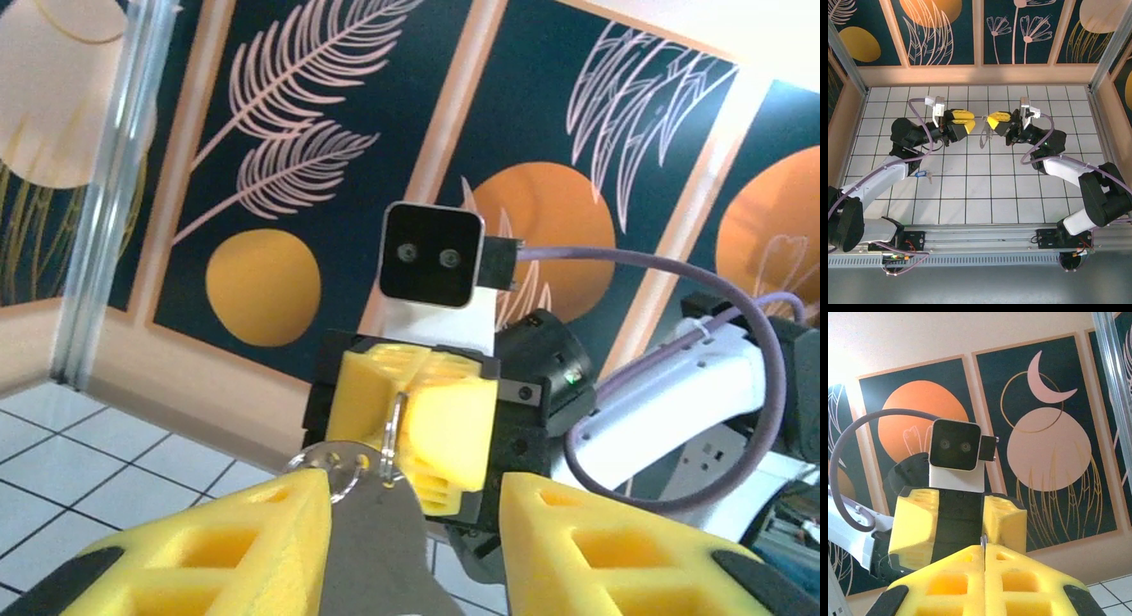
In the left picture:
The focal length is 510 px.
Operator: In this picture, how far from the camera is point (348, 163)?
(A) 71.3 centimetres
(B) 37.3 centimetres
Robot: (A) 71.3 centimetres
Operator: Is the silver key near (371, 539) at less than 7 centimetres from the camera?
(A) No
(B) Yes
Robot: (A) No
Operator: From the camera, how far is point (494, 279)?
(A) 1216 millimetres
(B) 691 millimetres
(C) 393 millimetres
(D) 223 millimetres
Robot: (D) 223 millimetres
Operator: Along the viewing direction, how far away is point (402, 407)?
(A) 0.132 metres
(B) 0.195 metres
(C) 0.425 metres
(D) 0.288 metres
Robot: (A) 0.132 metres
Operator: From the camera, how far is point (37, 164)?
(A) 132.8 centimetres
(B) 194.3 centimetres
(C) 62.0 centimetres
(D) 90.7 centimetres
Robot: (C) 62.0 centimetres
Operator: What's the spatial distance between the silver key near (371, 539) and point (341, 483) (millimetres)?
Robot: 14 millimetres
